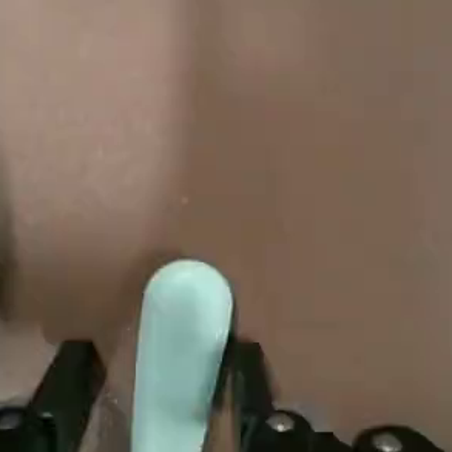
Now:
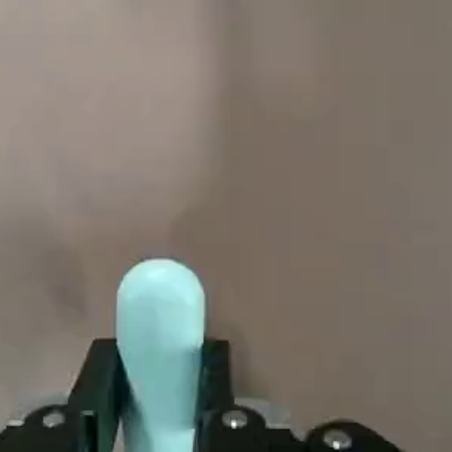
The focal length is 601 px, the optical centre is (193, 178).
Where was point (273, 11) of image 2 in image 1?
out of view
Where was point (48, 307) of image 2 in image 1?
[155, 225]
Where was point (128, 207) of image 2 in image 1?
[270, 93]
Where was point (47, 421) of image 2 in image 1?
on the gripper
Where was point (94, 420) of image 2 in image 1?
on the gripper
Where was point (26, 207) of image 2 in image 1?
[132, 88]
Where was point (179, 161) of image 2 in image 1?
[344, 32]
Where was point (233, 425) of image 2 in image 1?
on the gripper
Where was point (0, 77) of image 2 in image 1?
out of view
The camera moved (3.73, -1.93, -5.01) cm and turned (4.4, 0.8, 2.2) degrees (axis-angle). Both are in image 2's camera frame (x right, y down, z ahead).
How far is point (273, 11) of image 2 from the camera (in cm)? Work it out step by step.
In image 1: out of view, so can't triangulate
Depth by eye ≈ 19.1 cm
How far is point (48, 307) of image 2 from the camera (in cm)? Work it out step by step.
In image 1: (155, 225)
Lens distortion: small
Corrected for the turn = (155, 225) rotated by (-4.4, -0.8, -2.2) degrees = (149, 273)
Parallax in x = 149 - 48 = 101 px
Pixels from centre = 149 - 193 = -44 px
Depth = (focal length × move right - pixels from centre × move ahead) / parallax = (601 × 3.73 - (-44) × (-5.01)) / 101 = (2241.73 - 220.44) / 101 = 2021.29 / 101 = 20.0 cm
